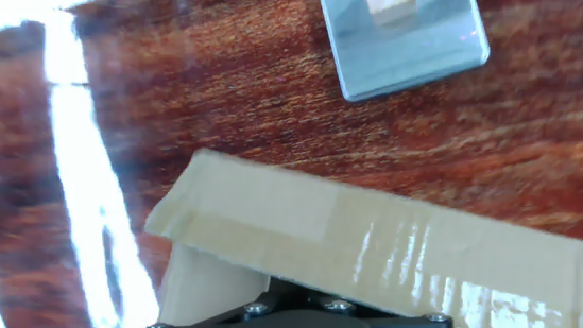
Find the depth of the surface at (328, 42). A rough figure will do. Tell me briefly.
It's about 0.38 m away.
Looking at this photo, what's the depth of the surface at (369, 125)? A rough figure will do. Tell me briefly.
I'd estimate 0.37 m.
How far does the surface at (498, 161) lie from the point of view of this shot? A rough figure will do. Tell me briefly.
That's 0.34 m.
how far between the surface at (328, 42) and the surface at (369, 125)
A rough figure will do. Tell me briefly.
Estimated: 0.07 m.
